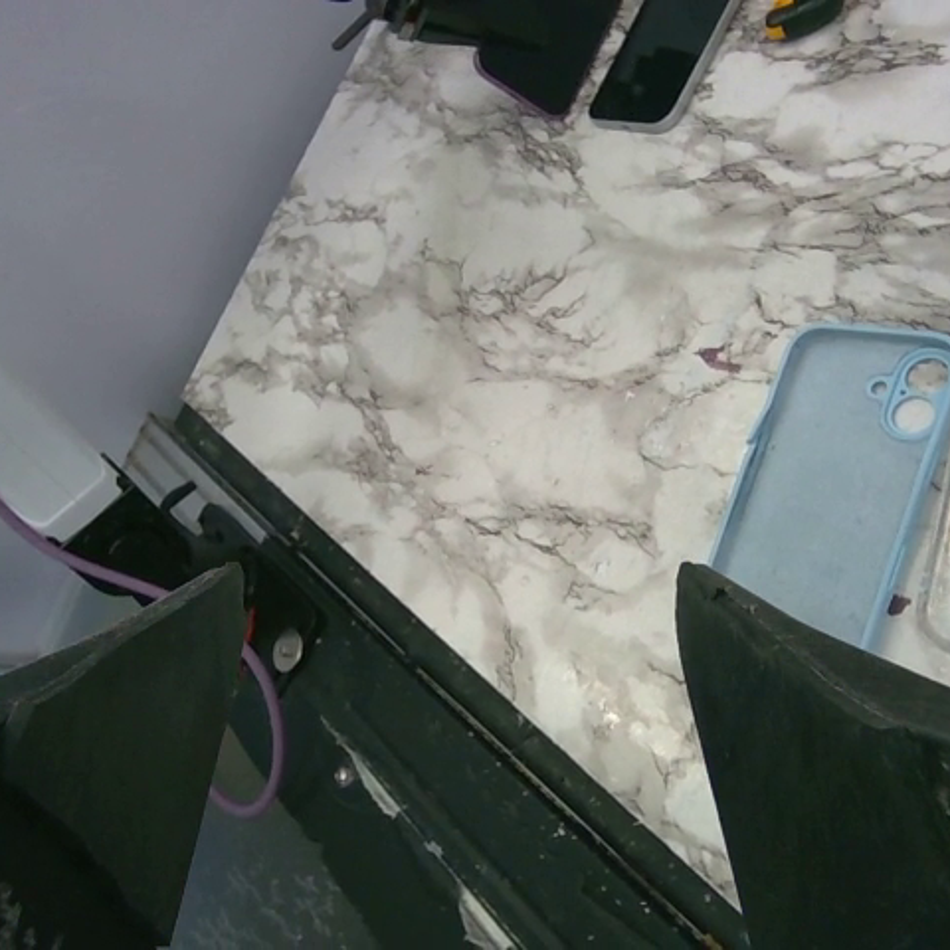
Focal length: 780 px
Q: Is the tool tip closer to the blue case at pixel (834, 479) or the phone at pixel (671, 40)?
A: closer: the blue case
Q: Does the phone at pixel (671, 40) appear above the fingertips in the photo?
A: yes
